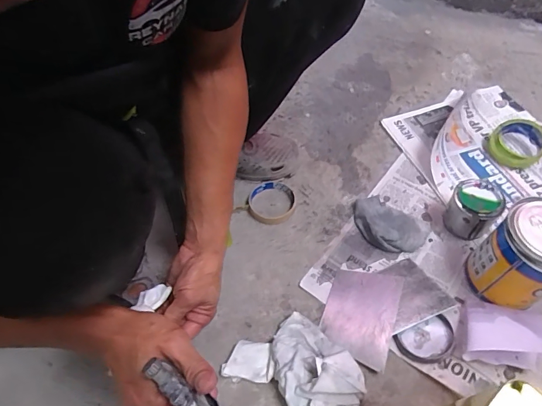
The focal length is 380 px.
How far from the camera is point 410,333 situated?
546mm

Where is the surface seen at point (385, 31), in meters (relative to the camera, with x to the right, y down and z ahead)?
(0.290, -0.434, 0.970)

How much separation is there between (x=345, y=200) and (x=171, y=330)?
0.418m

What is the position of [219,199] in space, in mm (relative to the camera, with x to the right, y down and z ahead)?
(-61, -4, 449)

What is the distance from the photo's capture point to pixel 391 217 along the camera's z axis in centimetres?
61.8

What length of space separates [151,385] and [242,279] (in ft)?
0.947

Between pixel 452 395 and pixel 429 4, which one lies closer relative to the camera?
pixel 452 395

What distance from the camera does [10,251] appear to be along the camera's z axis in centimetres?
27.4

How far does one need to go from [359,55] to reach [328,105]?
186 mm

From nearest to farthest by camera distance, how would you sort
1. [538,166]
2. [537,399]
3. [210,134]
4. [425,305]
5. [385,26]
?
1. [537,399]
2. [210,134]
3. [425,305]
4. [538,166]
5. [385,26]

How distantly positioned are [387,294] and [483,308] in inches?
4.99

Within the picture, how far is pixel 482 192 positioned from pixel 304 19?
1.285ft

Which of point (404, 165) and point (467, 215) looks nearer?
point (467, 215)

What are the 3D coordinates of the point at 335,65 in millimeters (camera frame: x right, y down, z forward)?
(149, -319, 890)

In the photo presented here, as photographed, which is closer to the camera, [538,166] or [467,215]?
[467,215]

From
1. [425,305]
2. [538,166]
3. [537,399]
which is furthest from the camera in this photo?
[538,166]

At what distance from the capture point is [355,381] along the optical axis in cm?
46.9

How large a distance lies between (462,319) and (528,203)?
0.182 m

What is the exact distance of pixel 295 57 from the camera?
0.447 metres

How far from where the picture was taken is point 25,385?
19.97 inches

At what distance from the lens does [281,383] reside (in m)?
0.479

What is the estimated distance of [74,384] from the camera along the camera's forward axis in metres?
0.503

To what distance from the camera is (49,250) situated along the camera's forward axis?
0.990ft
